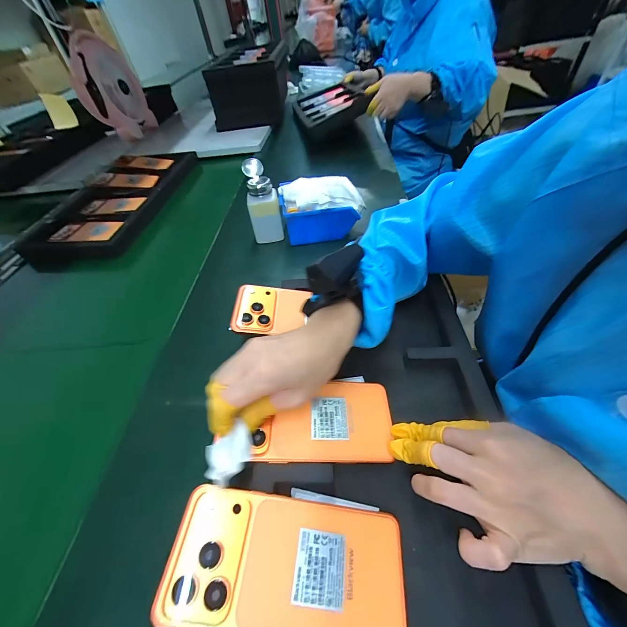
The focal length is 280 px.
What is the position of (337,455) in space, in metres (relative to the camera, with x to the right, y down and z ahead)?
(0.021, 0.125, 0.244)

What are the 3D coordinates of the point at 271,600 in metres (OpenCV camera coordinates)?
(-0.028, 0.189, 0.182)

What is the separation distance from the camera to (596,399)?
19.3cm

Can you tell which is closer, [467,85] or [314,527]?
[314,527]

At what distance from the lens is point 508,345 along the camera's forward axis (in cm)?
28.8

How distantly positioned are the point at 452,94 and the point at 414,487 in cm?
81.9

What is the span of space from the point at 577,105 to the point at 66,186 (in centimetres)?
104.2

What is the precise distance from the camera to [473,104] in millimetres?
664

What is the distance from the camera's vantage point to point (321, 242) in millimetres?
496

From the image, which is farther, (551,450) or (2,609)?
(2,609)

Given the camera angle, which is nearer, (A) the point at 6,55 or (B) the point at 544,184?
(B) the point at 544,184

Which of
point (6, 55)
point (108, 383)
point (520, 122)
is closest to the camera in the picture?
point (108, 383)

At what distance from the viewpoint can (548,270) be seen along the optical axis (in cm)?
23.2

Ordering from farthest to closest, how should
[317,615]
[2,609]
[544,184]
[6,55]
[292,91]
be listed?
[6,55] > [292,91] > [2,609] > [544,184] > [317,615]

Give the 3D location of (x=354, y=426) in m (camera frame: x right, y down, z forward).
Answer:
(0.039, 0.108, 0.263)

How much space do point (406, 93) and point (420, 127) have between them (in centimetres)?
30.4

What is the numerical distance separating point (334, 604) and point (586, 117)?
1.224 feet

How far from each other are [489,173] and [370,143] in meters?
0.603

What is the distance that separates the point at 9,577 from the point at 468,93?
4.541ft

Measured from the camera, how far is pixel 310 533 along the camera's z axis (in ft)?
0.679

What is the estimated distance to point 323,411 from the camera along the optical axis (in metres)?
0.267

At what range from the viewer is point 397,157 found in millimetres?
970

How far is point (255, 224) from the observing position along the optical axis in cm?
47.6
